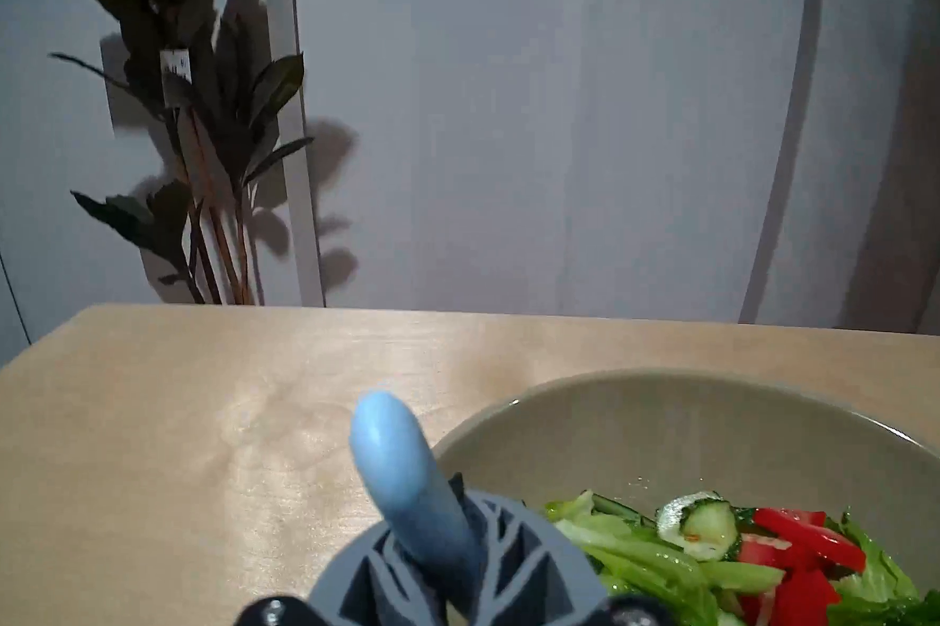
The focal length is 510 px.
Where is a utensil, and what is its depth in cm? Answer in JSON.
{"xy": [416, 501], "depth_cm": 9.2}
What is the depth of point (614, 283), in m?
1.466
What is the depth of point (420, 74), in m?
1.351
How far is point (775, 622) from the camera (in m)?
0.146
